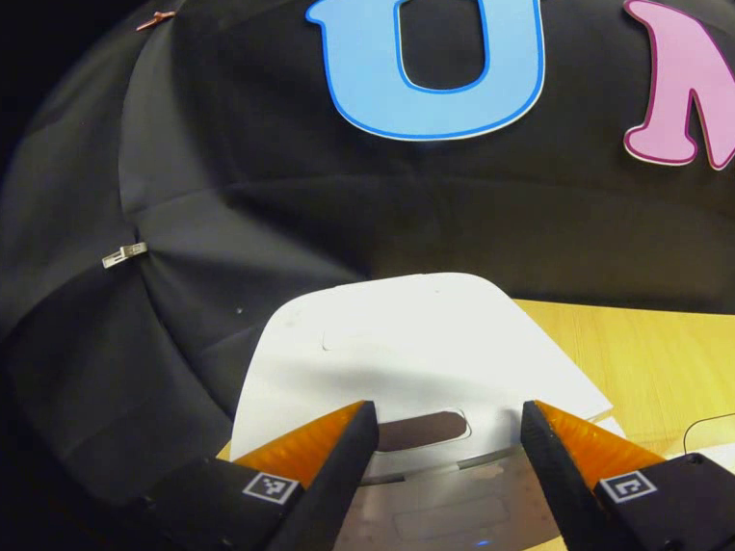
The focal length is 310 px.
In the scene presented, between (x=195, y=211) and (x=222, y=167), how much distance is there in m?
0.12

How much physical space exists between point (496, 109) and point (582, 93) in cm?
10.4

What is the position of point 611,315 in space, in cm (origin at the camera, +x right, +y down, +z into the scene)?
(42.3, 8.2, 41.7)

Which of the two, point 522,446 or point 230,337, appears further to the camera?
point 230,337

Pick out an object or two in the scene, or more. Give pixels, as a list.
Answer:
- white rice cooker [411,360]

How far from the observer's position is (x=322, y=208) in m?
0.50

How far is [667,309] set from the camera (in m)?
0.37

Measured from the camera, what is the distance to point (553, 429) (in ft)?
0.32

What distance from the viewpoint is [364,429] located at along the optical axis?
13.1 centimetres

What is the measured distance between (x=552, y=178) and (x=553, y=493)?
14.68 inches

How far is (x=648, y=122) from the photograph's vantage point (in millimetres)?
198

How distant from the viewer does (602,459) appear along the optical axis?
6.6 centimetres

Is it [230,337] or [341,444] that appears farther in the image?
[230,337]

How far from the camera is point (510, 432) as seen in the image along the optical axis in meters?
0.13

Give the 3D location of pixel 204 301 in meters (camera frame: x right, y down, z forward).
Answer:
(-0.361, 0.059, 0.609)

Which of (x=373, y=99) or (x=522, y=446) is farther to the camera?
(x=373, y=99)

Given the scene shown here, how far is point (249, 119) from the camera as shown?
42.2 cm

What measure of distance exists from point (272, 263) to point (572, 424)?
0.61 metres
